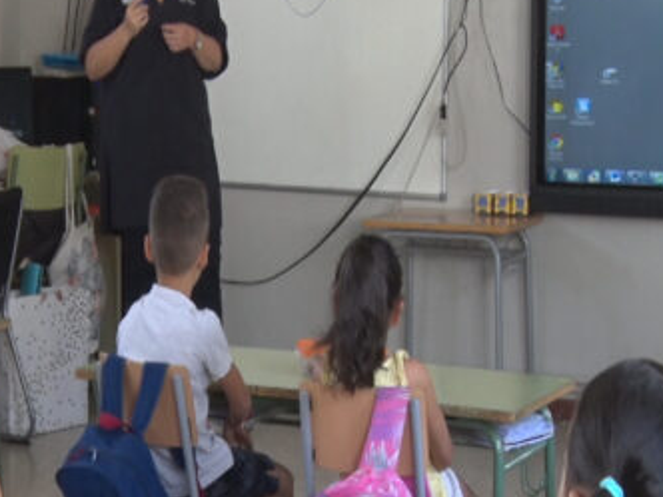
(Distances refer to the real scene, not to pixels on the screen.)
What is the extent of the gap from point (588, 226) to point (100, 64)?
74.9 inches

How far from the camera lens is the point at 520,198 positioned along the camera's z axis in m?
6.17

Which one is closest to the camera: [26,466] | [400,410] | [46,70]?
[400,410]

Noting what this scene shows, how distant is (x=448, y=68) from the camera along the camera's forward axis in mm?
6276

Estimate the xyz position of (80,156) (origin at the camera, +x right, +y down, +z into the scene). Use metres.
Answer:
(-0.97, -0.35, 6.27)

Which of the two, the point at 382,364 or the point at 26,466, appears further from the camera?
the point at 26,466

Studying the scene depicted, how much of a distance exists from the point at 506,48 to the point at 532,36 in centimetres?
13

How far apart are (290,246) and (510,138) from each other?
1.03 meters

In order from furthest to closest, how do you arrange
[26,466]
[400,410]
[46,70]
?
1. [46,70]
2. [26,466]
3. [400,410]

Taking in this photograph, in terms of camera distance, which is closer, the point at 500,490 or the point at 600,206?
the point at 500,490

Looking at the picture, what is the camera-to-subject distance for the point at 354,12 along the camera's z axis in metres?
6.40

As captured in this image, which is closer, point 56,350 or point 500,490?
point 500,490

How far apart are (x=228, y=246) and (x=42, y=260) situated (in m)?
0.90

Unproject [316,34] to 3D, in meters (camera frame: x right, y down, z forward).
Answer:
(-0.06, -0.85, 6.48)

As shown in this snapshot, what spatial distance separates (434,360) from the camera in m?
6.44

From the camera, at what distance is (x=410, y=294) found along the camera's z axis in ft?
21.2

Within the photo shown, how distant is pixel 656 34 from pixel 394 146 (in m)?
1.10

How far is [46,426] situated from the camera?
6.09 m

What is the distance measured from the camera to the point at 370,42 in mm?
6386

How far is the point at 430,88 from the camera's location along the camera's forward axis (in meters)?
6.31

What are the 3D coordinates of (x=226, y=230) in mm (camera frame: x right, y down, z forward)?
(-433, -74, 6749)

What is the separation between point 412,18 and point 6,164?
1648 mm

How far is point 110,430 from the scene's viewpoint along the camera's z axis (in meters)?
3.50
